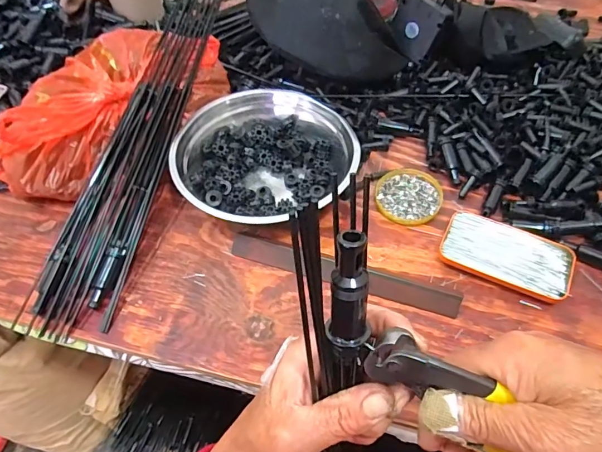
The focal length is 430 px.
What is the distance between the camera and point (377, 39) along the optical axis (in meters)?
0.620

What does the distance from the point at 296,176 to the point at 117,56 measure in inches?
10.98

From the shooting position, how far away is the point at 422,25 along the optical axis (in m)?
0.635

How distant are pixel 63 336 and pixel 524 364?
0.461 meters

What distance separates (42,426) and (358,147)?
3.206ft

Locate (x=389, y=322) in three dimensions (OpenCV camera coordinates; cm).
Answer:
(4.8, 5.3, 23.0)

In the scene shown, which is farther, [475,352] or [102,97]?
[102,97]

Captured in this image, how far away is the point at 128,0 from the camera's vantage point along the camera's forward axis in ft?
2.559

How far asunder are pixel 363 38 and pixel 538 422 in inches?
21.93

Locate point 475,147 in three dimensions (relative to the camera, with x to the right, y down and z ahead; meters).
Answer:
(0.236, -0.105, 0.573)

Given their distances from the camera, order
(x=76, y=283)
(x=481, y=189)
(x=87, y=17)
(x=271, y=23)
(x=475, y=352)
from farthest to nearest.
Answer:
(x=87, y=17), (x=271, y=23), (x=481, y=189), (x=76, y=283), (x=475, y=352)

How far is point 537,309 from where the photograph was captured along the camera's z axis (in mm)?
457

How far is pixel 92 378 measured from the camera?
3.281 feet

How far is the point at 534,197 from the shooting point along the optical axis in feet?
1.721

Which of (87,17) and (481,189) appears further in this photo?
(87,17)

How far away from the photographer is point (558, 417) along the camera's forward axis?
0.175 metres

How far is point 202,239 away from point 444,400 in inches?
15.30

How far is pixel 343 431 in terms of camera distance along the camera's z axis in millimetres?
227

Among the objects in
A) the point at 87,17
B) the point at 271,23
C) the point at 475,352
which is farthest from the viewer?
the point at 87,17

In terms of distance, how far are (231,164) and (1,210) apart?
0.294m

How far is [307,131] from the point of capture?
2.045 feet

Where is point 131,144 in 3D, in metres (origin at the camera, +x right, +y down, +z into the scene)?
(-0.202, -0.097, 0.551)

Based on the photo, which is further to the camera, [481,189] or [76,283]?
[481,189]
